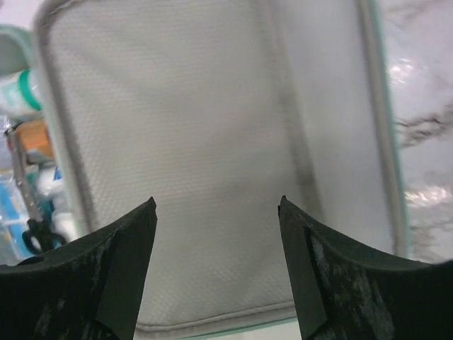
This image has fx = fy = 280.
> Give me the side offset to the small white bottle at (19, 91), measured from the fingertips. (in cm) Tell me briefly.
Approximately 18.2 centimetres left.
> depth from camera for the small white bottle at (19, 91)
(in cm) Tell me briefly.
That's 24.9 centimetres.
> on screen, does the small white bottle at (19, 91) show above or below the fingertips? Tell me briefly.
The small white bottle at (19, 91) appears above the fingertips in the picture.
